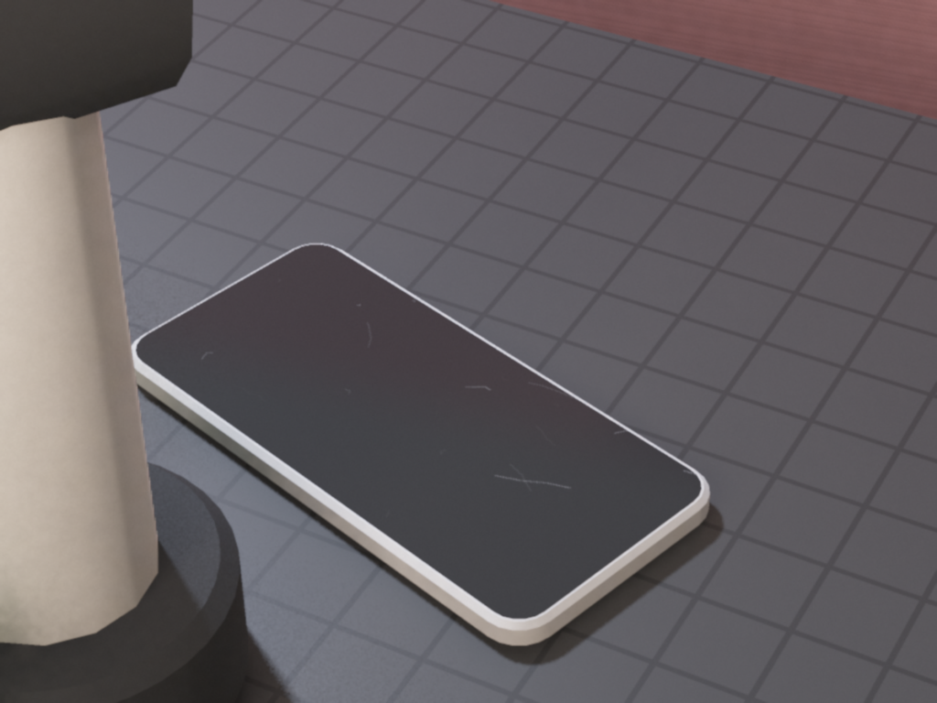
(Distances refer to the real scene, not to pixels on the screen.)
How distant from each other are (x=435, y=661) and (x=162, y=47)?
0.18 metres

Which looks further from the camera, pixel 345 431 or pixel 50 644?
pixel 345 431

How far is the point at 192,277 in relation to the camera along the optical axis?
660 millimetres

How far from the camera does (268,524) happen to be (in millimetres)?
582

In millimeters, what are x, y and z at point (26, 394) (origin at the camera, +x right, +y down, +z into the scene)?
(-86, 8, 461)

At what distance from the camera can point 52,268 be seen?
17.60 inches

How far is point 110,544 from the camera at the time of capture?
0.50 metres

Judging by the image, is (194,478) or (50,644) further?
(194,478)

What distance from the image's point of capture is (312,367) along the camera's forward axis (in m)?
0.62

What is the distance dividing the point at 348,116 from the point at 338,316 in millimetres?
109

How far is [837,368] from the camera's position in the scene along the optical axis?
625mm

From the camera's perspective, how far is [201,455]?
1.975 ft

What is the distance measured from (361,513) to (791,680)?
0.364 feet

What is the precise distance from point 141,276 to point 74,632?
177mm

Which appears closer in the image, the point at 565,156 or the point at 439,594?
the point at 439,594

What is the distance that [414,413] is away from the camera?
23.66 inches

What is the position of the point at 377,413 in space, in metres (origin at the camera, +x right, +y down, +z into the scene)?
(-0.023, 0.016, 0.601)
